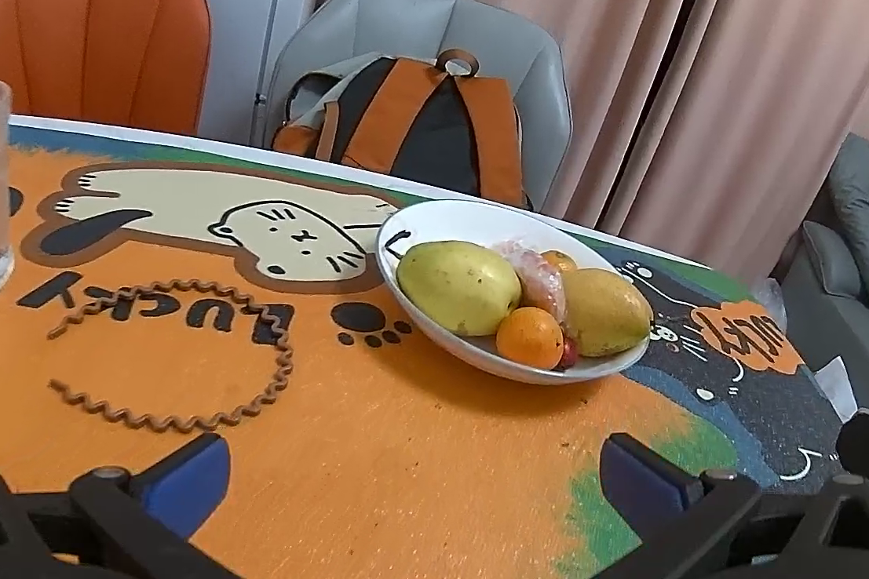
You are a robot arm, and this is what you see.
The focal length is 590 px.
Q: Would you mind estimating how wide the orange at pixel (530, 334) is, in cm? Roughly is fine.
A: 4cm wide.
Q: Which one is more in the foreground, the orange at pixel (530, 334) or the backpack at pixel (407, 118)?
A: the orange
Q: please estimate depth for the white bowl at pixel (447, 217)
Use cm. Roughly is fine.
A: That's 47cm.
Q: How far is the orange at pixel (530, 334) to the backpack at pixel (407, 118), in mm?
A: Around 532mm.
